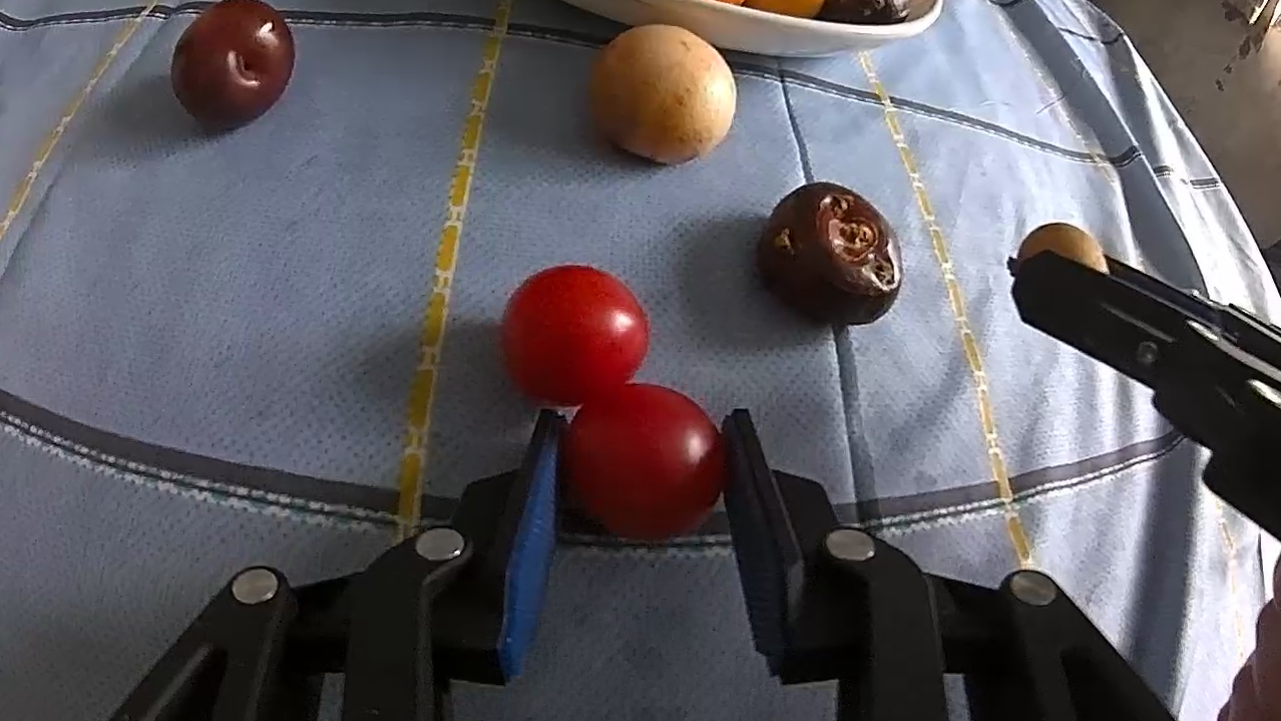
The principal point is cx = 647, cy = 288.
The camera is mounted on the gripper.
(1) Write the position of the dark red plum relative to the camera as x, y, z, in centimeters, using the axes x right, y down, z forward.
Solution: (-11.6, -6.2, 13.9)
